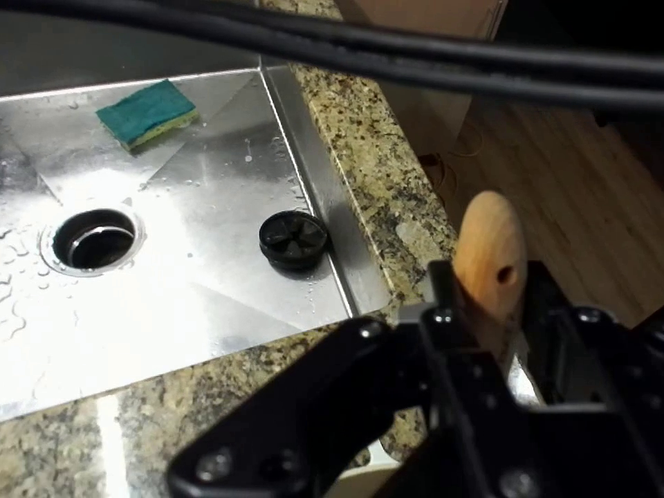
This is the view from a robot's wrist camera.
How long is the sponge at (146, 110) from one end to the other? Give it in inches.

Looks like 4.5 inches.

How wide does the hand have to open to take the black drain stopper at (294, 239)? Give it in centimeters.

I'd estimate 8.5 centimeters.

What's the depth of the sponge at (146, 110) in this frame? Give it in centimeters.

Around 71.1 centimeters.

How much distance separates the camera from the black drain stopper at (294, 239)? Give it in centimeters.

Roughly 63.9 centimeters from the viewpoint.

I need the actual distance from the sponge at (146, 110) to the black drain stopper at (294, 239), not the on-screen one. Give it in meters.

I'd say 0.296 meters.

